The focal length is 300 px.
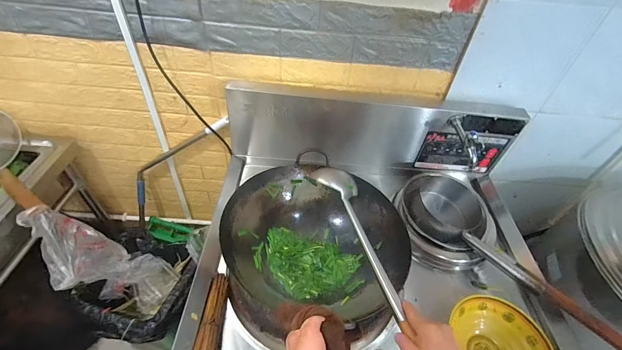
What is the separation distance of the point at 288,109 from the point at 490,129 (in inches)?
26.22

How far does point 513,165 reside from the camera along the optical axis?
42.67 inches

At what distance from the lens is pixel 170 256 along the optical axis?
1.138 m

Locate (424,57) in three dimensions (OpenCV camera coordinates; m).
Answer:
(0.308, -0.318, 0.825)

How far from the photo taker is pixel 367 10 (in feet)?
2.439

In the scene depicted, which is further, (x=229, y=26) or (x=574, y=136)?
(x=574, y=136)

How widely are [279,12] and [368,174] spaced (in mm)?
704

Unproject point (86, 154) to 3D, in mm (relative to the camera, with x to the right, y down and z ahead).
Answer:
(-777, -73, 1054)

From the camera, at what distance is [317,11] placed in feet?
2.459

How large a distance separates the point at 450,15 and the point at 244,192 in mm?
668

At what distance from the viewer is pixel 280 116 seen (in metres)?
1.156

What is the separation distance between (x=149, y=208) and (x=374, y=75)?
104.3 centimetres

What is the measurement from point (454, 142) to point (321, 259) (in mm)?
525

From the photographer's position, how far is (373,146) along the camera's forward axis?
3.824 ft

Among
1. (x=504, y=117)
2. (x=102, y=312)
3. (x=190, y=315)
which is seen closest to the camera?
(x=190, y=315)

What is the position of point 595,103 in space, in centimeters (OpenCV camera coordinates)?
(81.5, -20.5, 87.0)

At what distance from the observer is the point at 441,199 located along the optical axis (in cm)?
91.6

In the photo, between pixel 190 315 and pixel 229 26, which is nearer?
pixel 190 315

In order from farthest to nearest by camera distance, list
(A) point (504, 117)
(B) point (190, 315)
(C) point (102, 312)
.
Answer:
(C) point (102, 312) > (A) point (504, 117) > (B) point (190, 315)

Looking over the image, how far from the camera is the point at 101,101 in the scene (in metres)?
0.932

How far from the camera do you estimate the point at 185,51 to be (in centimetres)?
82.7

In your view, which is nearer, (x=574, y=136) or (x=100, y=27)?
(x=100, y=27)

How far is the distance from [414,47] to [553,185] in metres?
0.764
